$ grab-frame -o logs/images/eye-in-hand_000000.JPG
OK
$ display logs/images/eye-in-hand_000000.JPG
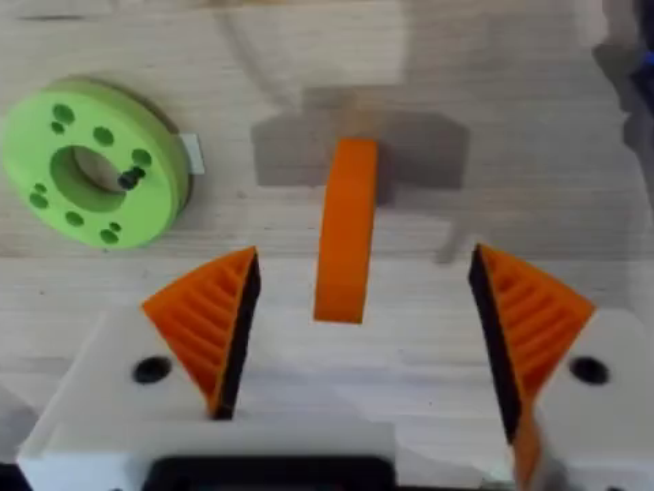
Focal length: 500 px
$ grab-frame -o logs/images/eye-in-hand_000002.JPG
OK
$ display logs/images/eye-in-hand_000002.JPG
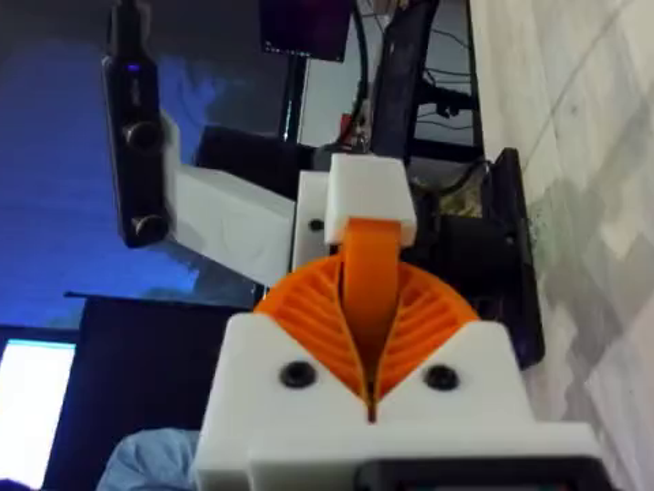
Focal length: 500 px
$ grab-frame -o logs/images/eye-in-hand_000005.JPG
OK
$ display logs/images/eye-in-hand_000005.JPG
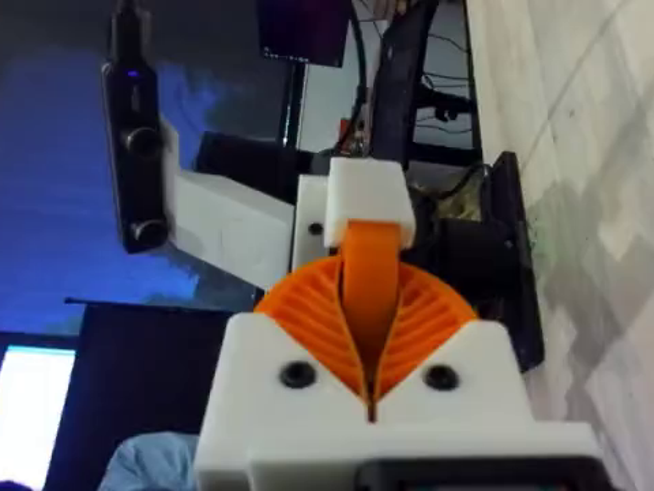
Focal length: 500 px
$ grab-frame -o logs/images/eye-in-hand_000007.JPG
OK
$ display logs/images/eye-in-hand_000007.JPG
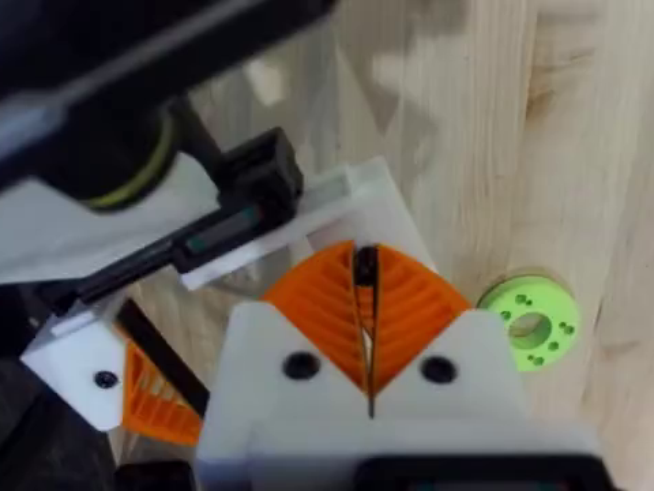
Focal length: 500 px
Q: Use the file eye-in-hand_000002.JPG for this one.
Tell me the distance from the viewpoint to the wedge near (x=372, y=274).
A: 173 millimetres
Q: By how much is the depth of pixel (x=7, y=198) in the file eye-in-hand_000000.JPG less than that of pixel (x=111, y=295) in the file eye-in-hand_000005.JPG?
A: 2135 millimetres
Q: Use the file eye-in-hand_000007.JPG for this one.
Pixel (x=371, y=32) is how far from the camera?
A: 332 millimetres
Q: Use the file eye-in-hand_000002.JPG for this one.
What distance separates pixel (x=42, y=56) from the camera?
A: 2688 millimetres
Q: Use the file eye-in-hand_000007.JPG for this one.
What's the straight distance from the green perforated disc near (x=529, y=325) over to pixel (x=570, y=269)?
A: 61 millimetres
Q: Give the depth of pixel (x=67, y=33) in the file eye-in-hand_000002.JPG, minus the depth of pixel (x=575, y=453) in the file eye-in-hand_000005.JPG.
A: 2635 millimetres
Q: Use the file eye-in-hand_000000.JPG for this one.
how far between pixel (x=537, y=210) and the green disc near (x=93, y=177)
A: 238 millimetres
